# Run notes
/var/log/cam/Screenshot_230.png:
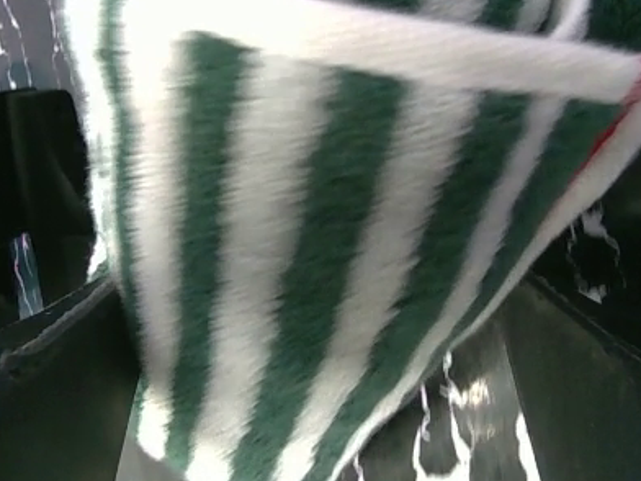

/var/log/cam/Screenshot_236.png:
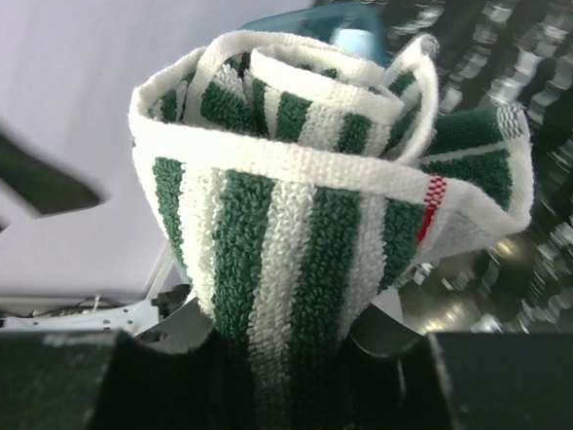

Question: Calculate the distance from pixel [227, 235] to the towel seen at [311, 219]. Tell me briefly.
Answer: About 0.6 in, straight-line.

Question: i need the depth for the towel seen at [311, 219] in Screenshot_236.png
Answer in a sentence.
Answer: I'd estimate 2.6 in.

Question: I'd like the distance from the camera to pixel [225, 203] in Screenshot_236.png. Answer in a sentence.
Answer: The camera is 2.7 in from pixel [225, 203] in Screenshot_236.png.

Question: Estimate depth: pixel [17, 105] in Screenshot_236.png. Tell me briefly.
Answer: 22.3 in from the camera.

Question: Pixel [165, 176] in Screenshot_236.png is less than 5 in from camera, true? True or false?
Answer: true

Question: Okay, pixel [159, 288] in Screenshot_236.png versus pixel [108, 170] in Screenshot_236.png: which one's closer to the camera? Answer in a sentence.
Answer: Pixel [108, 170] in Screenshot_236.png is the nearer one.

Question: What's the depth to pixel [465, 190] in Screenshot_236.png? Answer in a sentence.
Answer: I'd estimate 2.7 in.

